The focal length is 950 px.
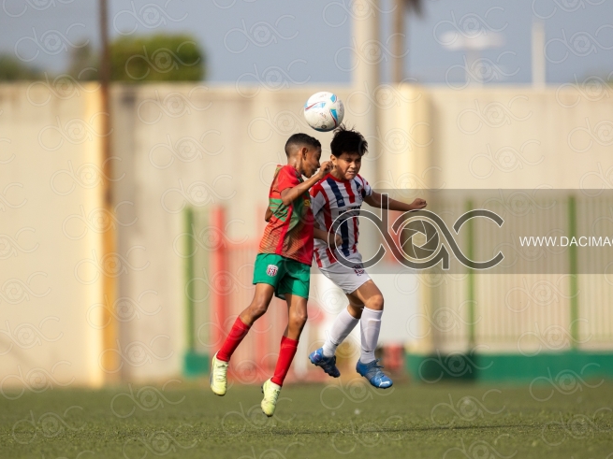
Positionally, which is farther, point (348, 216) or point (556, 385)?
point (556, 385)

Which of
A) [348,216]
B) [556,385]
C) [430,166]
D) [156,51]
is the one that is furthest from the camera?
[156,51]

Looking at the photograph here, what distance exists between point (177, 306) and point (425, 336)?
13.2 feet

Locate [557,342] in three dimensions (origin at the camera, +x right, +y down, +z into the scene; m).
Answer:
(3.85, 1.74, 14.48)

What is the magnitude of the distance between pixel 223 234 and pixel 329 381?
2.84 meters

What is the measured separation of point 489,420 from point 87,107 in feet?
32.7

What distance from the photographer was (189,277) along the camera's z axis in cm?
1519

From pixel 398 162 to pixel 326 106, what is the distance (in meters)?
8.70

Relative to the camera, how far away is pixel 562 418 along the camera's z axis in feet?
24.5

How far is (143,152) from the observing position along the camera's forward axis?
15.5 m

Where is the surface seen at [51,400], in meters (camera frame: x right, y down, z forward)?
(-3.05, 2.04, 11.29)

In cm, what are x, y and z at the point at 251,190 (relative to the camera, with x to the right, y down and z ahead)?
(-91, -65, 1556)

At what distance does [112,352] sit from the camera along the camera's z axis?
15270mm

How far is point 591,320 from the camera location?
14450 mm

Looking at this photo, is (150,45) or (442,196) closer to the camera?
(442,196)

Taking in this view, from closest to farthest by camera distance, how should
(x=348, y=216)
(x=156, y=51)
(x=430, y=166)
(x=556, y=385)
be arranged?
(x=348, y=216), (x=556, y=385), (x=430, y=166), (x=156, y=51)

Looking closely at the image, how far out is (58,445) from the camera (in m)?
6.12

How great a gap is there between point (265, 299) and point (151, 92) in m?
9.40

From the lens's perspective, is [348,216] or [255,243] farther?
[255,243]

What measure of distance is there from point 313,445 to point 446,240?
8959 millimetres

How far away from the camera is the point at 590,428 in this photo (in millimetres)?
6654

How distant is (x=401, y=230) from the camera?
15.0 metres

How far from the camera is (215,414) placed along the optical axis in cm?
863
